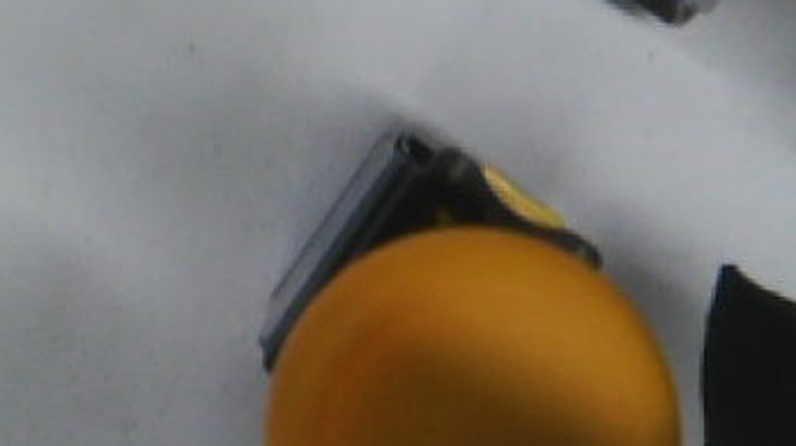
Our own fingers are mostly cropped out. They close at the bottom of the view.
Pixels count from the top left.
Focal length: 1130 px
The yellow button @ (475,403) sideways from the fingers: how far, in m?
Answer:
right by 0.014 m
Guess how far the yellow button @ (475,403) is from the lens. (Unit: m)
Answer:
roughly 0.101 m
